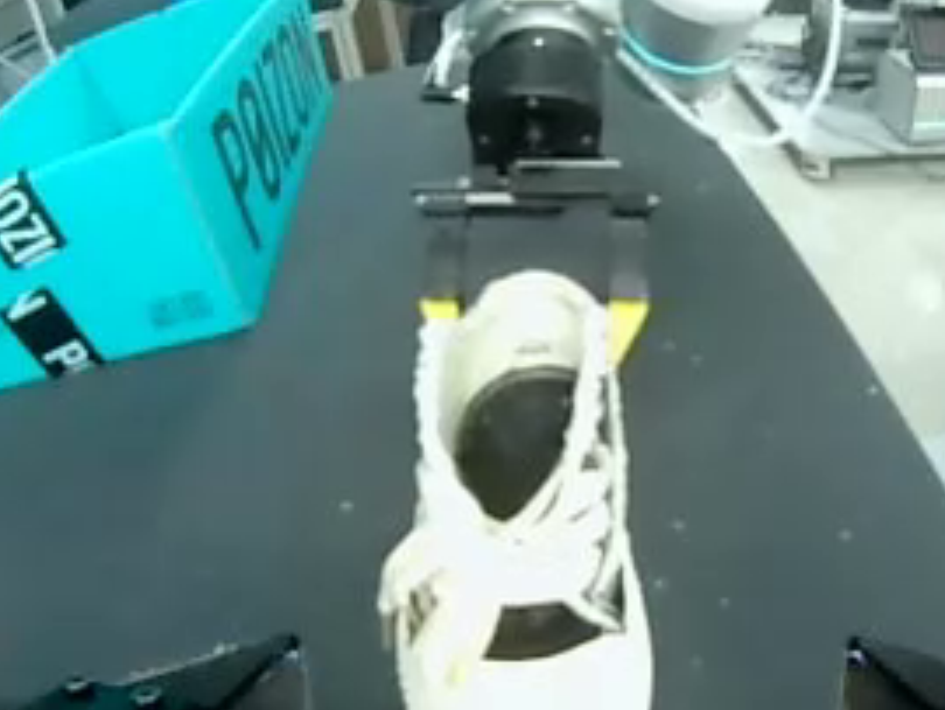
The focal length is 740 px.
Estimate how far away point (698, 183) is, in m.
0.542
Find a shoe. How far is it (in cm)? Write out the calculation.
Pixel: (505, 592)
Edge pixels: (385, 563), (624, 534)
Apparent size = √((624 - 385)² + (563 - 534)²) = 241 px
Physical size ≈ 8.5 cm
Distance from the camera = focal length · physical size / apparent size = 740 · 8.5 / 241 = 26.1 cm
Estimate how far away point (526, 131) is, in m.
0.351
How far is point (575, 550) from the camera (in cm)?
24.8
